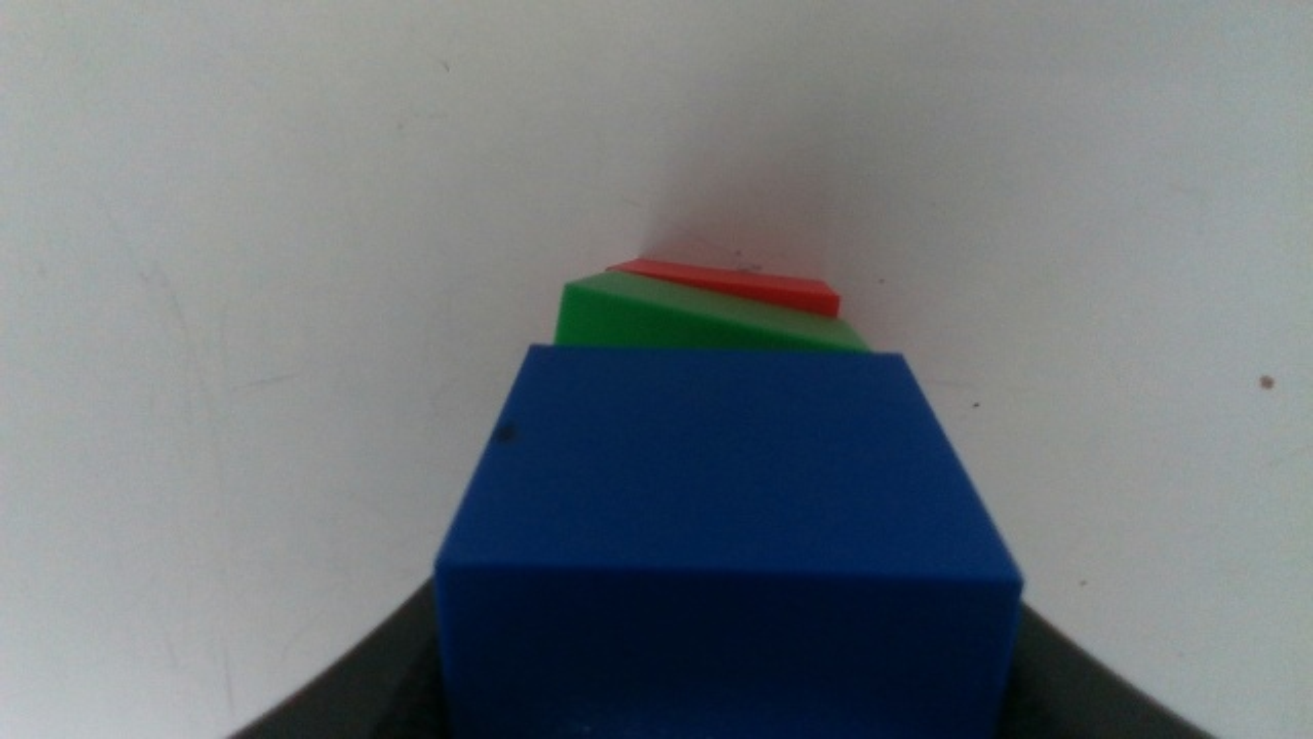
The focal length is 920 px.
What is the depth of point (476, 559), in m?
0.085
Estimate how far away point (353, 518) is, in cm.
26.4
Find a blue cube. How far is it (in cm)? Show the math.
Position in the image: (727, 573)
Edges: (444, 542), (1002, 542)
Apparent span = 1002 - 444 = 558 px
True span: about 5.4 cm
Depth = focal length * true span / apparent span = 920 * 5.4 / 558 = 8.9 cm
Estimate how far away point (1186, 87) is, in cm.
22.6
